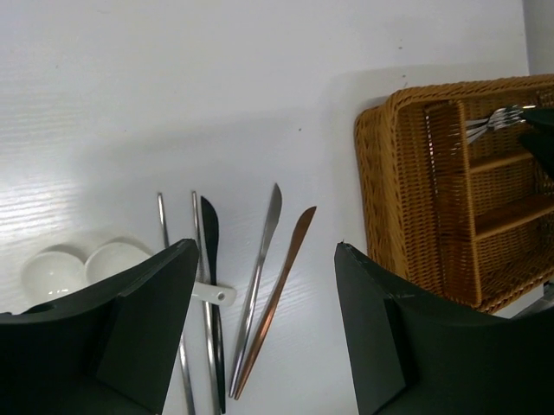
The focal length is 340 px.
How much lateral travel brings the tool tip in line with the spoons near (80, 272)?
Answer:
14.5 centimetres left.
What lateral offset separates the dark stick near (210, 233) from the gripper's fingertips?
Answer:
5.6 centimetres left.
How far must the jaws travel forward to reach the level of the spoons near (80, 272)?
Answer:
Approximately 4.4 centimetres.
